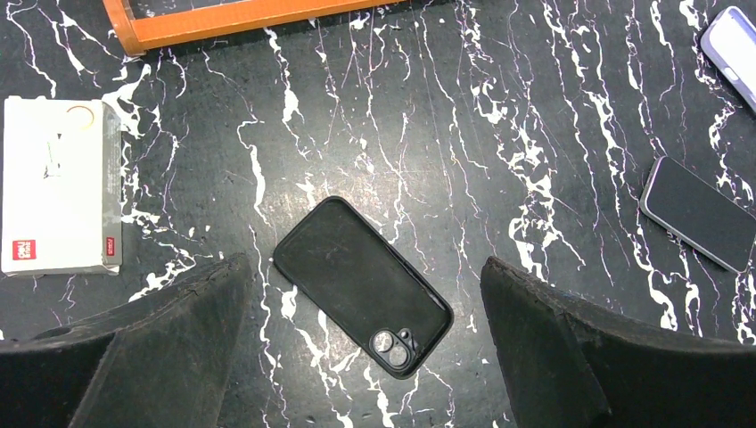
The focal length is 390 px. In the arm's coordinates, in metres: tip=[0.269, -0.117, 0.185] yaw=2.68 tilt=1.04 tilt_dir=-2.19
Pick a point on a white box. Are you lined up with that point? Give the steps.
White box: pixel (61, 147)
Going straight down, the gripper lands at: (313, 267)
Error right in the picture ≈ -0.168 m
Error up in the picture ≈ 0.074 m
Picture right, in the arm's axes = (cos(yaw), sin(yaw)) = (cos(2.68), sin(2.68)) = (-0.895, 0.445)
Picture up, in the arm's axes = (-sin(yaw), cos(yaw)) = (-0.445, -0.895)
Move = error right · picture right + error up · picture up = -0.168 · (-0.895, 0.445) + 0.074 · (-0.445, -0.895) = (0.117, -0.141) m
Target = tip + move = (0.269, -0.117) + (0.117, -0.141) = (0.386, -0.258) m
Distance to move = √(0.117² + (-0.141)²) = 0.183 m
Lined up (within 0.02 m)? 0.183 ≥ 0.02, so no
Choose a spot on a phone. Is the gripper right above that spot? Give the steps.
Phone: pixel (684, 204)
Going straight down, the gripper lands at: (313, 267)
Error right in the picture ≈ 0.394 m
Error up in the picture ≈ 0.070 m
Picture right, in the arm's axes = (cos(yaw), sin(yaw)) = (cos(2.68), sin(2.68)) = (-0.895, 0.445)
Picture up, in the arm's axes = (-sin(yaw), cos(yaw)) = (-0.445, -0.895)
Move = error right · picture right + error up · picture up = 0.394 · (-0.895, 0.445) + 0.070 · (-0.445, -0.895) = (-0.384, 0.113) m
Target = tip + move = (0.269, -0.117) + (-0.384, 0.113) = (-0.115, -0.004) m
Distance to move = √((-0.384)² + 0.113²) = 0.400 m
Lined up (within 0.02 m)? 0.400 ≥ 0.02, so no
